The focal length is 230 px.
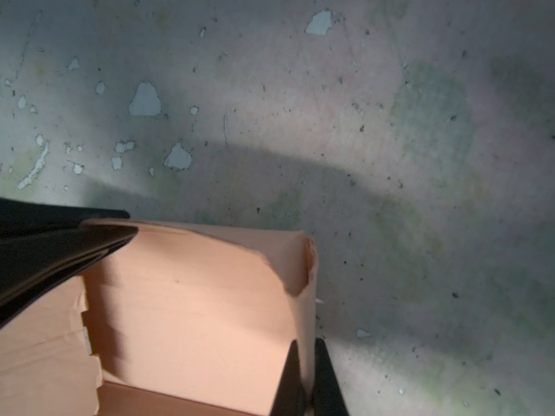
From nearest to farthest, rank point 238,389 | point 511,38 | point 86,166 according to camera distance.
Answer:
point 511,38
point 238,389
point 86,166

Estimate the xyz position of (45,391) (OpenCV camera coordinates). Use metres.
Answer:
(-0.120, 0.089, 0.134)

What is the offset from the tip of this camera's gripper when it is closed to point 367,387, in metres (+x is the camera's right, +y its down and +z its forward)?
(0.034, 0.029, 0.017)

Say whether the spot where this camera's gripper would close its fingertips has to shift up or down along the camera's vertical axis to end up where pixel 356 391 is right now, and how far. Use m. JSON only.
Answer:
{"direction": "down", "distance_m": 0.032}

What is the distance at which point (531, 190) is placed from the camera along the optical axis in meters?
0.084

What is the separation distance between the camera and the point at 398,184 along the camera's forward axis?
100mm

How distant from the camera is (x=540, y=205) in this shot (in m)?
0.083

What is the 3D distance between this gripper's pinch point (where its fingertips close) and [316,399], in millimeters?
29

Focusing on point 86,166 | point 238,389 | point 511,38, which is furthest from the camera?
point 86,166

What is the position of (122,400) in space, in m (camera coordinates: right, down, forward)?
(-0.090, 0.107, 0.146)

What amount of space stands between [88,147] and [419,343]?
0.685 feet

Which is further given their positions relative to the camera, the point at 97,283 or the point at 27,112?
the point at 27,112

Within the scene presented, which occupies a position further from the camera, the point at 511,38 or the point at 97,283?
the point at 97,283

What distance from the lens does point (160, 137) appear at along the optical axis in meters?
0.140

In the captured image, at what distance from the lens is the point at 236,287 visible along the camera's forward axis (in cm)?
11.8

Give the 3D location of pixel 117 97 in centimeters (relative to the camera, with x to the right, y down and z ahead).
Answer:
(-9.0, -5.9, 14.8)

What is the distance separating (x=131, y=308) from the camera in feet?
0.460

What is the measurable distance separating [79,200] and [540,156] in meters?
0.241

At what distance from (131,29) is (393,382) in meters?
0.220

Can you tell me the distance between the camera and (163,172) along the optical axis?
0.141 meters

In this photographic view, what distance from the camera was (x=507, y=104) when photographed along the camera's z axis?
0.086 m

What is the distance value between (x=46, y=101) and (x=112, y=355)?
15.1 centimetres

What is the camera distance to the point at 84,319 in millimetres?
153

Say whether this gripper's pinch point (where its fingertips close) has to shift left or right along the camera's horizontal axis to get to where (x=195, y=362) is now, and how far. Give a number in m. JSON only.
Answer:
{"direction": "left", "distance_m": 0.055}

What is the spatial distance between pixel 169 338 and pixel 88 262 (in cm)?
6.0
